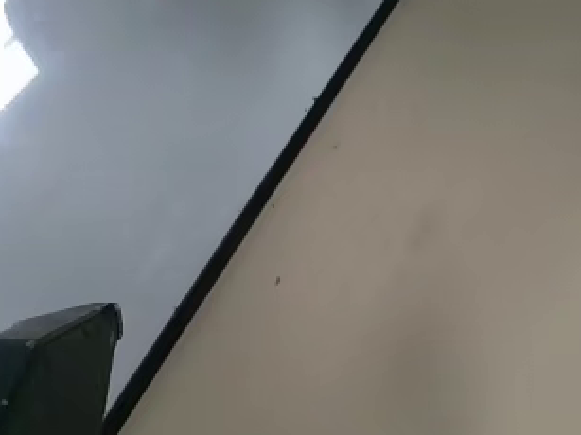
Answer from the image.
Judging from the image, how far is the spot at (180, 167) from the spot at (74, 375)?
A: 14.2 centimeters
B: 67.1 centimeters
C: 40.0 centimeters
D: 23.8 centimeters
A

Judging from the image, how far is the spot at (373, 6) from the spot at (343, 69)?
A: 3.4 centimeters
B: 1.7 centimeters
C: 12.7 centimeters
D: 6.5 centimeters
A

Judging from the image, how far is the spot at (282, 171) from the spot at (0, 373)?
A: 8.4 centimeters
B: 17.8 centimeters
C: 37.6 centimeters
D: 79.4 centimeters
B

From the camera, how far is the spot at (402, 233)?
A: 11.8 centimeters
B: 22.6 centimeters
C: 6.1 centimeters
B

what's the gap in depth from the spot at (180, 167) to the spot at (343, 69)
A: 4.6 centimeters
B: 9.8 centimeters
A

